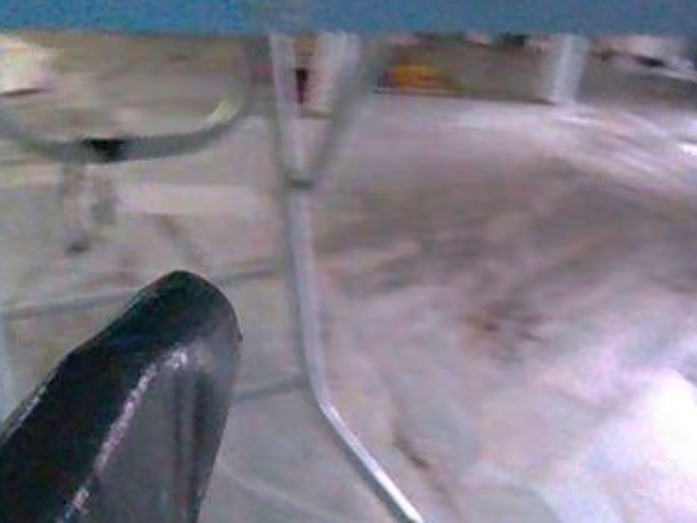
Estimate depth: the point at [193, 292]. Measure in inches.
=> ~3.9 in
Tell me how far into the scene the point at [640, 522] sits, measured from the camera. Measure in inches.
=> ~36.6 in
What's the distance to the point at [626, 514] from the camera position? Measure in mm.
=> ~937 mm
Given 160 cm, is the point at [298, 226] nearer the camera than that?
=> Yes
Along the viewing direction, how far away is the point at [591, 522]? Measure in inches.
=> ~36.3 in
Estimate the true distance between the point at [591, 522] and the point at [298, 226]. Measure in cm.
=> ~51.8 cm
